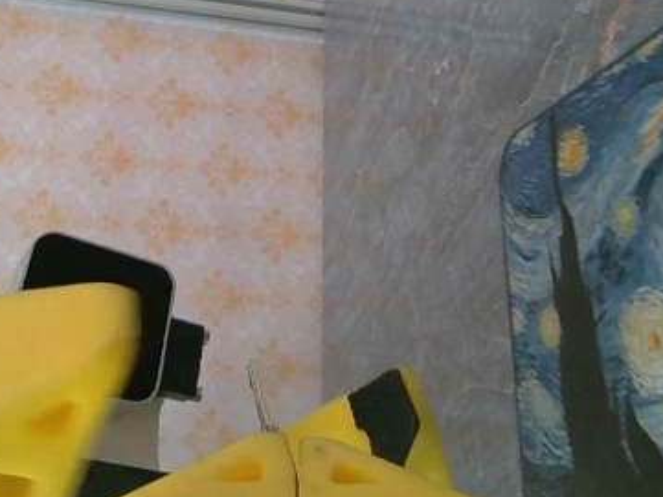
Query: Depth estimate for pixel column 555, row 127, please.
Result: around 196 millimeters
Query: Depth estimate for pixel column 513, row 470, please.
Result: around 354 millimeters
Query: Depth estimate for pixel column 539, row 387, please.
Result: around 201 millimeters
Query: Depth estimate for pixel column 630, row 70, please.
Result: around 167 millimeters
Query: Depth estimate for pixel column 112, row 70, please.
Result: around 766 millimeters
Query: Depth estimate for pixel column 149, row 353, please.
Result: around 196 millimeters
